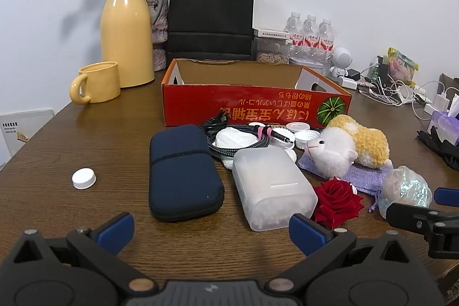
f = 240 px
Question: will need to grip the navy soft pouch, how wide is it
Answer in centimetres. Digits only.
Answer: 6.9

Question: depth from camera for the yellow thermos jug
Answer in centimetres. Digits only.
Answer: 48.2

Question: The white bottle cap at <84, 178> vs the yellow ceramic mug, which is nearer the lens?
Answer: white bottle cap

